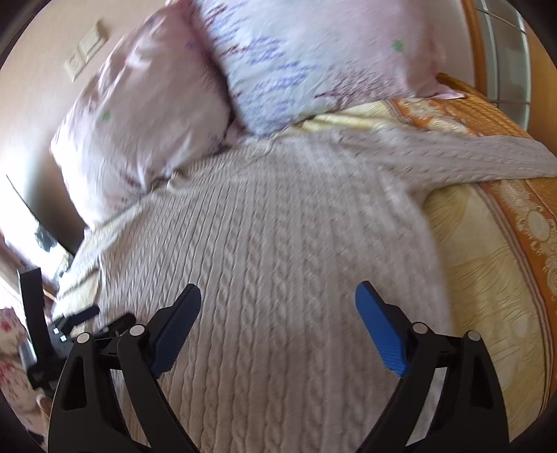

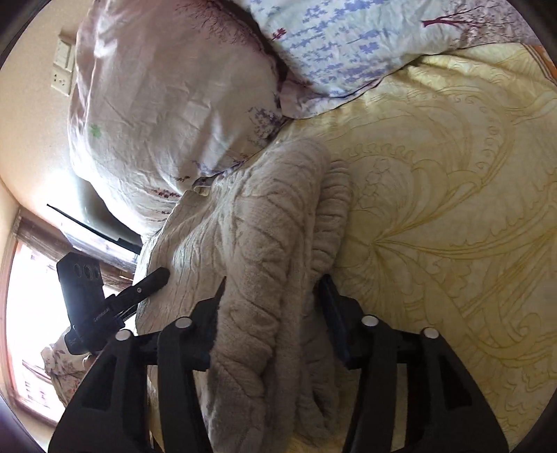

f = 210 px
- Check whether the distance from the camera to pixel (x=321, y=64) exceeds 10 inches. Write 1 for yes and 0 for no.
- 0
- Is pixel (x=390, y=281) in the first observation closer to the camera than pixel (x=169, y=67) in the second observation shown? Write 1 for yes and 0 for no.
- 1
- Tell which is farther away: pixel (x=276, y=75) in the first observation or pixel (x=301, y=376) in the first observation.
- Pixel (x=276, y=75) in the first observation
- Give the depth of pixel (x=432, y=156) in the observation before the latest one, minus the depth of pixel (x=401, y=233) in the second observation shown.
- 2.5 inches
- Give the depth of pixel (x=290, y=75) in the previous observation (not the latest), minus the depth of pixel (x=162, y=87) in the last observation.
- 4.4 inches
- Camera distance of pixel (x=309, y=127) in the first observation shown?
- 12.2 inches
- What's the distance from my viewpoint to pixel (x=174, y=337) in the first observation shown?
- 2.8 inches
